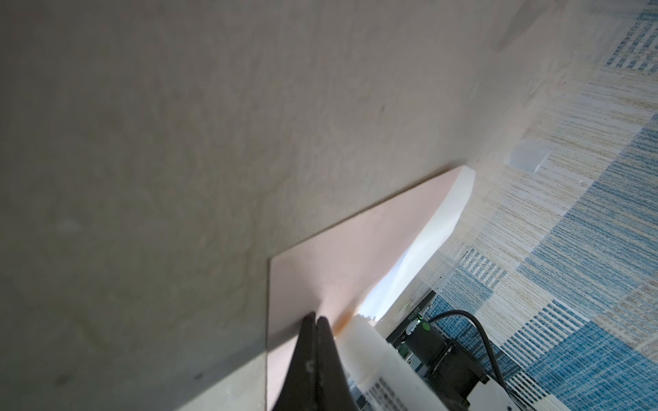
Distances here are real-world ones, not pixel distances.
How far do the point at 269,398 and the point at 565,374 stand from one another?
2.609 ft

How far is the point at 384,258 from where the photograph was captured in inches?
4.76

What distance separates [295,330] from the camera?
9.3cm

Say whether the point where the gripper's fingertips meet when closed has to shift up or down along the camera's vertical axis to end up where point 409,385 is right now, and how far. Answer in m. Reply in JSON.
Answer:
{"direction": "down", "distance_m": 0.027}

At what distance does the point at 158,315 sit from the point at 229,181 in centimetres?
2.9

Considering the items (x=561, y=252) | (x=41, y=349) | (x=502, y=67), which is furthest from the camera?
(x=561, y=252)

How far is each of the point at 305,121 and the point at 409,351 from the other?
505 mm

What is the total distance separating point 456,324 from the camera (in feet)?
2.284

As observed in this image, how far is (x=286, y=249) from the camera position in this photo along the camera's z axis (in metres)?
0.061

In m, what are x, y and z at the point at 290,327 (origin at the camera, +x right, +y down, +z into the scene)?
(-0.010, 0.046, 0.089)

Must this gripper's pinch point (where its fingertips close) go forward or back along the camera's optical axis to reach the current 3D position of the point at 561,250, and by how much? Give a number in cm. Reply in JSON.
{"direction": "forward", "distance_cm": 41.5}

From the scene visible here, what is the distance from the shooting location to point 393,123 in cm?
6.2

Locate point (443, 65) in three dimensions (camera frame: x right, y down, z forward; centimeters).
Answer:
(3.5, -3.4, 6.3)

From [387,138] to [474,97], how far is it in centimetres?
5.3

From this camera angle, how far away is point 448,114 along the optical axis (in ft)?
0.266

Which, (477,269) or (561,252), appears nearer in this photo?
(561,252)

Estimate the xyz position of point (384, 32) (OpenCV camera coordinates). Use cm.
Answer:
(1.3, -3.0, 4.4)

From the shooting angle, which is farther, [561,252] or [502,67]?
[561,252]

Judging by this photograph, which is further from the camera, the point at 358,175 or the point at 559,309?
the point at 559,309

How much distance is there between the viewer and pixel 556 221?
0.508m

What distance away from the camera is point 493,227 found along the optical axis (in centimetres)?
59.8

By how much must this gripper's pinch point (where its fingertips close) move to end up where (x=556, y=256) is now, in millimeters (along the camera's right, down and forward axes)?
(540, 71, 423)

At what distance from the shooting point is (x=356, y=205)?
7.3cm

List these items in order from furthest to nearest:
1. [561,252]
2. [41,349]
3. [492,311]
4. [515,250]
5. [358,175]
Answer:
1. [492,311]
2. [515,250]
3. [561,252]
4. [358,175]
5. [41,349]

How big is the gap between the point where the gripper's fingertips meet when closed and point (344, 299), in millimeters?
23

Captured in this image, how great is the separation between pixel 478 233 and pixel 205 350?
673 millimetres

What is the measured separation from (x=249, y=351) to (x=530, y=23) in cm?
15.1
